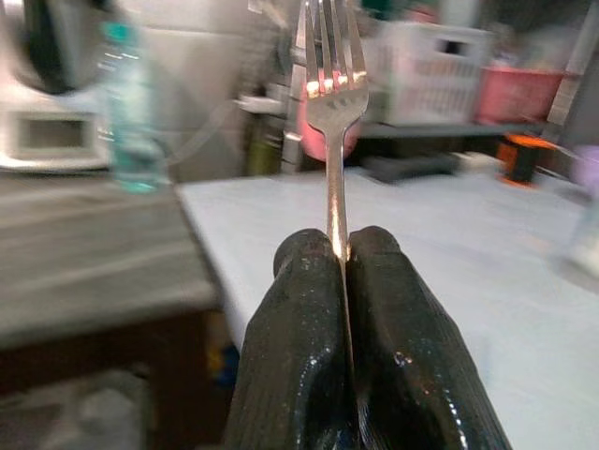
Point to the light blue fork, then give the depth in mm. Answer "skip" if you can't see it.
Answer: skip
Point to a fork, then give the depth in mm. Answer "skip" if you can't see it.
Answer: <333, 85>, 131 millimeters
